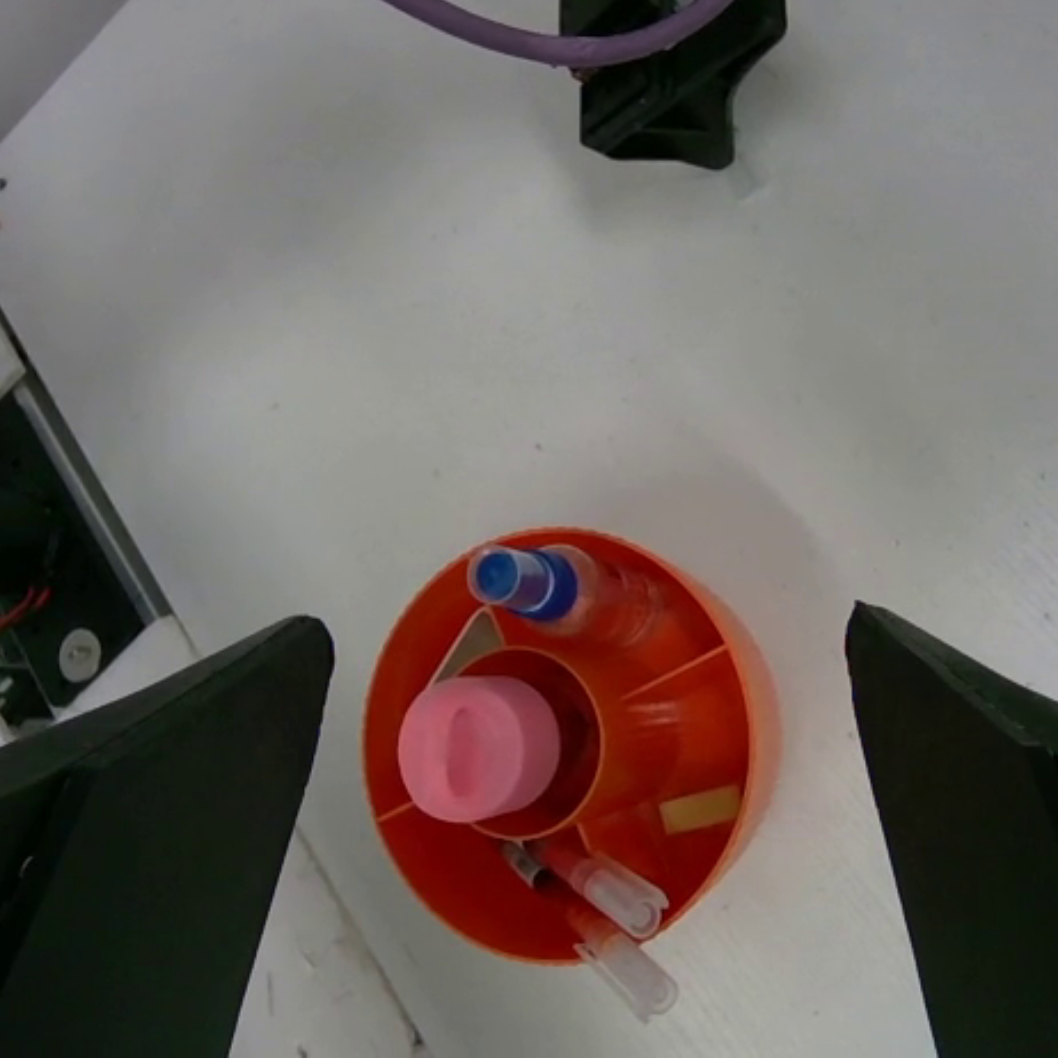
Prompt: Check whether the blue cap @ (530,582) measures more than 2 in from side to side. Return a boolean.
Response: False

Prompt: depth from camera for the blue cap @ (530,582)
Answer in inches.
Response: 10.5 in.

